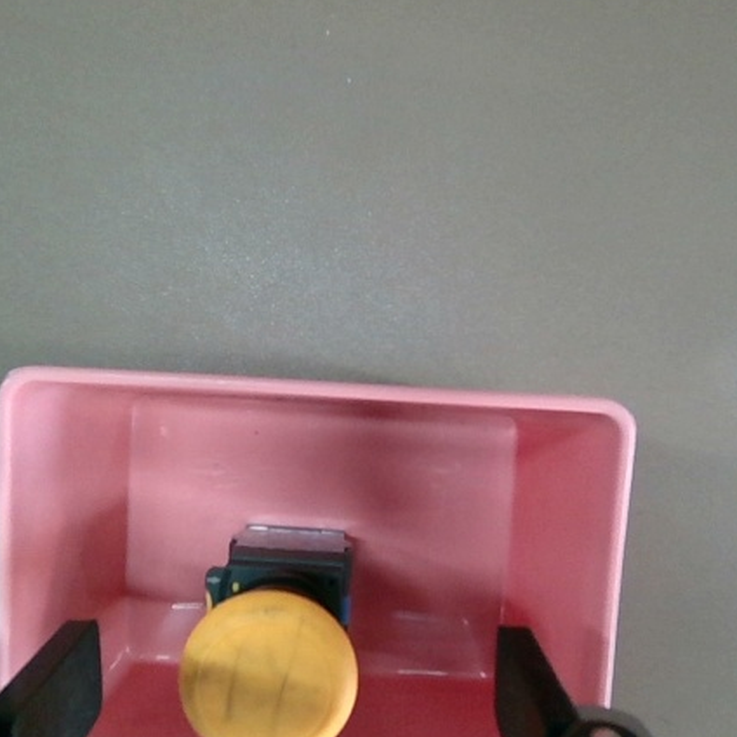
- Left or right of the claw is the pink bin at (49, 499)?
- left
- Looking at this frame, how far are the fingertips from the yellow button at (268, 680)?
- 0.8 inches
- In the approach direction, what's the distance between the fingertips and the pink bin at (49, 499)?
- 0.4 inches
